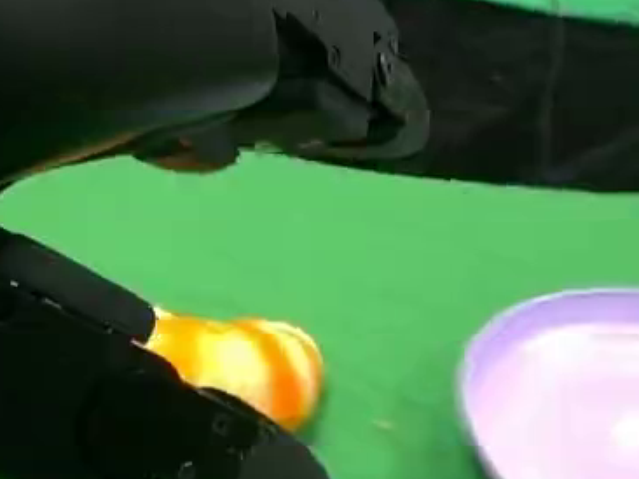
Measured from the camera, the closer of pixel [315, 250] and pixel [613, 467] is pixel [613, 467].
The distance between the camera and pixel [625, 123] comes out to 93.5 cm.
The photo places pixel [343, 214] at a depth of 48.2 cm.
Measured from the camera, the farther of pixel [468, 112] and pixel [386, 312] is pixel [468, 112].
The scene depth at pixel [376, 422] is 29.3 cm.
